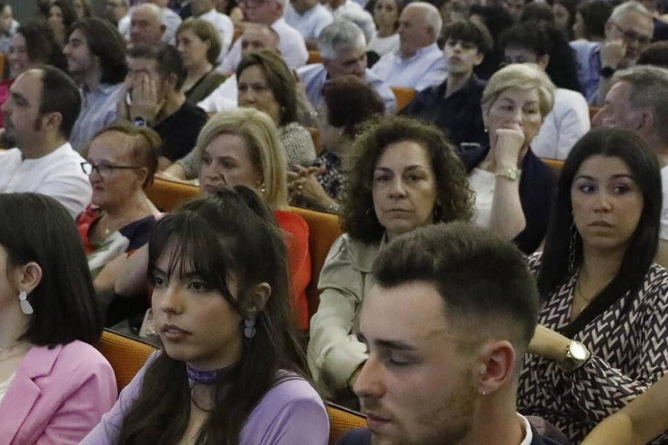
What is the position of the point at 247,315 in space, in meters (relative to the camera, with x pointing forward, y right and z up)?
(2.00, -0.14, -0.15)

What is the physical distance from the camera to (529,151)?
13.2 feet

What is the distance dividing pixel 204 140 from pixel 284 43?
4.35 m

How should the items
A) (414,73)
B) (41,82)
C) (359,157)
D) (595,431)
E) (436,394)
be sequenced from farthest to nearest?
(414,73) > (41,82) > (359,157) > (595,431) > (436,394)

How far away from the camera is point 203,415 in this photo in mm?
2000

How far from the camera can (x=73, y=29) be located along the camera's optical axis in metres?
5.93

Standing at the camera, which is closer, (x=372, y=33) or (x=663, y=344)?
(x=663, y=344)

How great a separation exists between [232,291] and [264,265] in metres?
0.07

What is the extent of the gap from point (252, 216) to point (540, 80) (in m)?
2.45

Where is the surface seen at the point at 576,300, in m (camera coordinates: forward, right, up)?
(2.61, 0.50, -0.16)

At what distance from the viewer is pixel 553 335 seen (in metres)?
2.33

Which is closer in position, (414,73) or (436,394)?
(436,394)

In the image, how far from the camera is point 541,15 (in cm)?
735

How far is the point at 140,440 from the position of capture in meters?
1.98

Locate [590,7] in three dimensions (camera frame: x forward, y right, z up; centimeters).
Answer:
(765, 153, 128)

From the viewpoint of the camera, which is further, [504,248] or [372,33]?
[372,33]

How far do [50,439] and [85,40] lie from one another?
151 inches

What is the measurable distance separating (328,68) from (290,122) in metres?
1.60

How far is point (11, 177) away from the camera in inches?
167

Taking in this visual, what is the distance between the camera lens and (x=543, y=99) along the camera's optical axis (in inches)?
169

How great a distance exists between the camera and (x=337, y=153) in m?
4.55

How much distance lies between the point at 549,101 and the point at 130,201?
60.8 inches

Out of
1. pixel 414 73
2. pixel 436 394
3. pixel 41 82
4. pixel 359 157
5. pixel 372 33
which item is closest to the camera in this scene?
pixel 436 394
